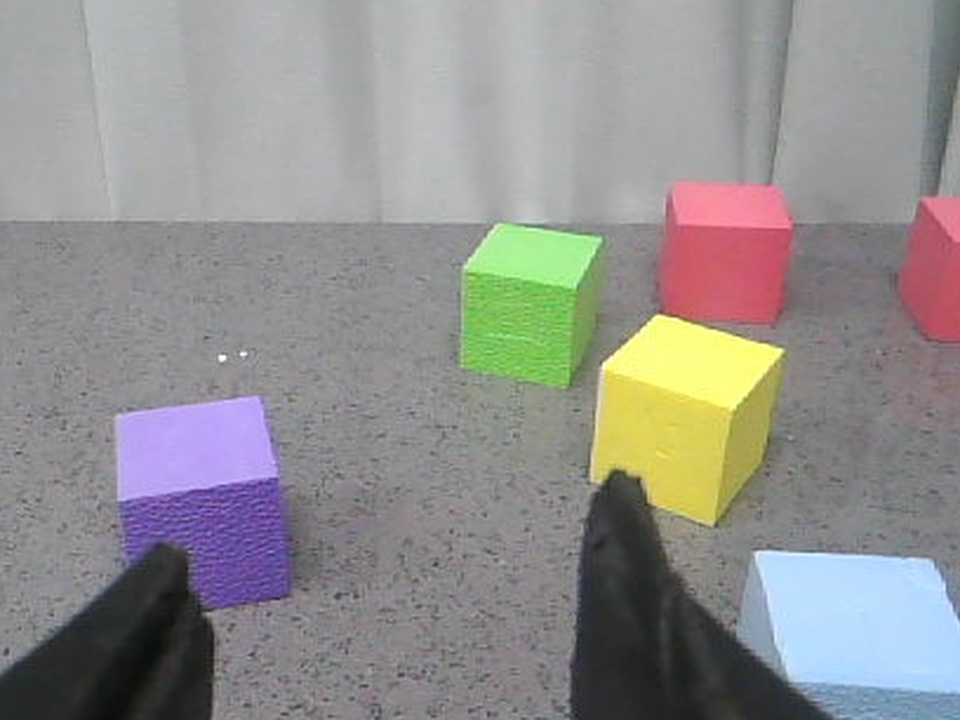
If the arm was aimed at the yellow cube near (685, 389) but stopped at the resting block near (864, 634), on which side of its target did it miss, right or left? Right
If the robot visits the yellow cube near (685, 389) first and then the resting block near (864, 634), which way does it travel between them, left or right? Right
